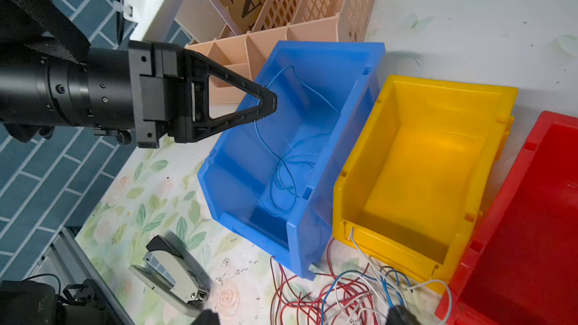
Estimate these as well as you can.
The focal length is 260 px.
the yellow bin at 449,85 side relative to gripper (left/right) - right
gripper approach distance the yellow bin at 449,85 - 0.206 m
